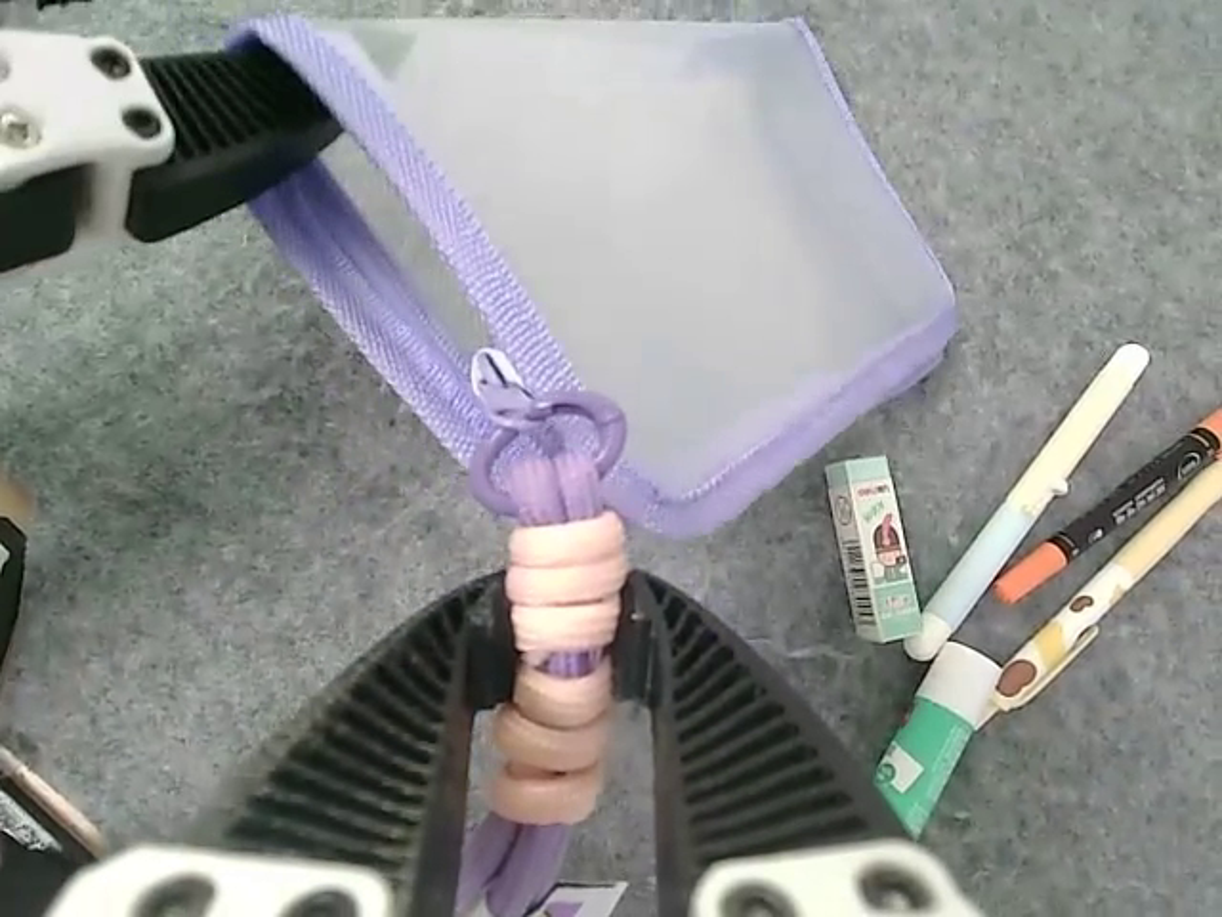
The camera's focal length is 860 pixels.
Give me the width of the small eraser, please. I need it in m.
about 0.021 meters
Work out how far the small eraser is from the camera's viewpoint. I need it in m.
about 0.283 meters
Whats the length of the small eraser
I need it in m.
about 0.060 meters
